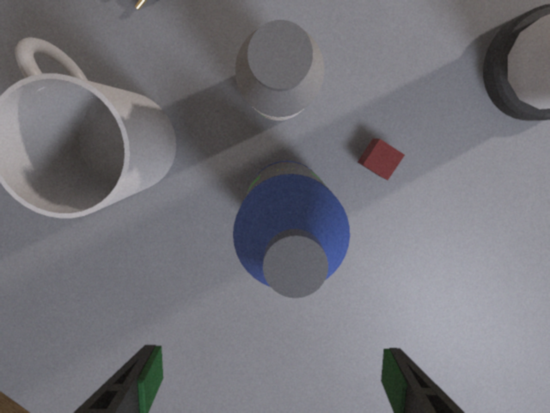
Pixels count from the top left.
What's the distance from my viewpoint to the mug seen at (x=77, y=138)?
338 mm.
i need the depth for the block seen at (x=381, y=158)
321 mm.
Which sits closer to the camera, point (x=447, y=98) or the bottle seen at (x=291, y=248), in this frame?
The bottle seen at (x=291, y=248).
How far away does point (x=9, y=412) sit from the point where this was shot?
607 mm.
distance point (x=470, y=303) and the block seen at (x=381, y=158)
173 mm.
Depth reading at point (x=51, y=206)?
254 mm.
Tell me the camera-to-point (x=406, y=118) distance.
339 mm.
